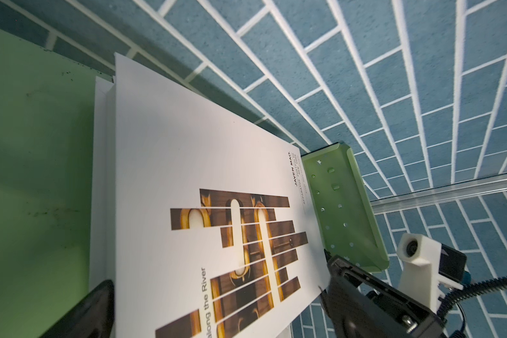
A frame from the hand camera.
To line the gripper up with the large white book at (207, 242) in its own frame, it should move 1.1 centimetres left and 2.5 centimetres down.
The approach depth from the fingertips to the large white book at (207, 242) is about 4.5 centimetres.
